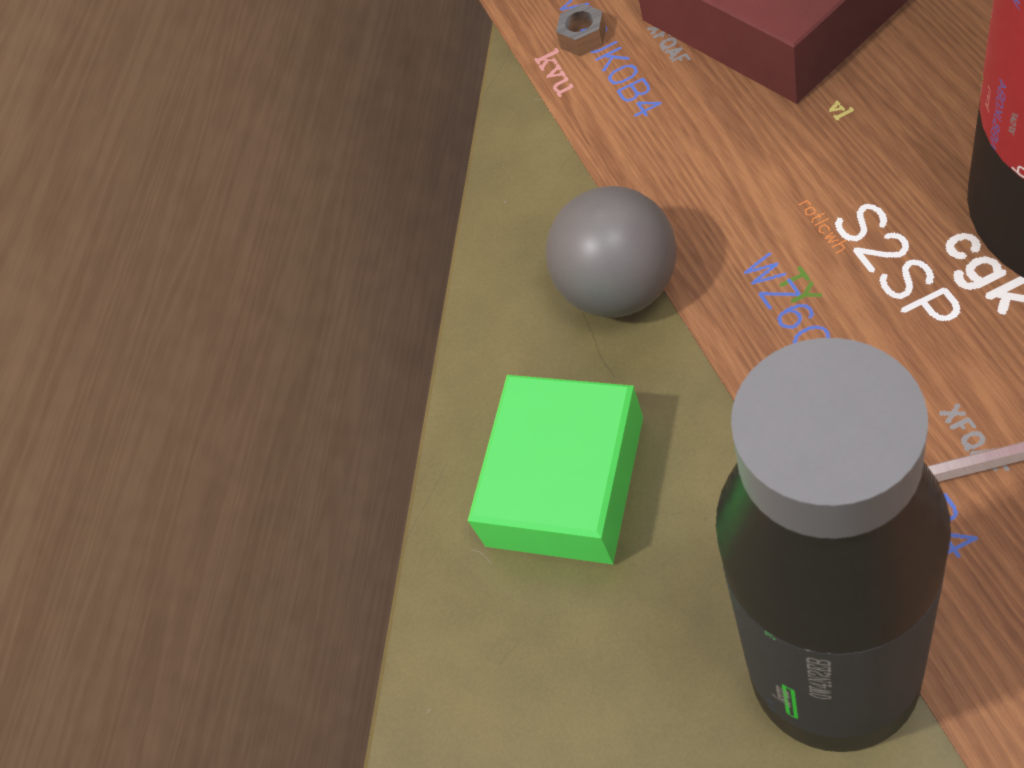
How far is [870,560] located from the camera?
0.633 ft

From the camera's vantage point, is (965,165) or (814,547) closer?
(814,547)

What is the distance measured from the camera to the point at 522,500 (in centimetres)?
31.6

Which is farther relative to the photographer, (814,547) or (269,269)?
(269,269)

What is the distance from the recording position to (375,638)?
1174mm

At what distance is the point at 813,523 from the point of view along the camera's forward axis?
18.2cm

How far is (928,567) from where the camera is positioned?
203mm

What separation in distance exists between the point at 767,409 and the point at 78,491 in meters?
0.618

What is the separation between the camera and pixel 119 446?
759mm

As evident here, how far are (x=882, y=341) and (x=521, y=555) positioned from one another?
122 millimetres

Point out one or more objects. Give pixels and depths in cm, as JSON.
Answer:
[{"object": "bottle", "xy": [833, 541], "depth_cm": 18.9}, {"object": "nut", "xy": [579, 22], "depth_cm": 43.0}]

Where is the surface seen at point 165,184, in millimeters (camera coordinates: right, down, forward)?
(-246, -141, 818)

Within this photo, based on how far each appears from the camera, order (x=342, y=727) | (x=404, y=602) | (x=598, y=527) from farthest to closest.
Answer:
(x=342, y=727), (x=404, y=602), (x=598, y=527)

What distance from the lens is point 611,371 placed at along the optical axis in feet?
1.166

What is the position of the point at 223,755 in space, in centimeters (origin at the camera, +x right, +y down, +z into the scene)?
(-22.0, 28.3, 87.9)

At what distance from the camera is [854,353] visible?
18.7 centimetres

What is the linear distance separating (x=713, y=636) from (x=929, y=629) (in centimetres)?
8.3

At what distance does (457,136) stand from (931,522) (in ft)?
4.332
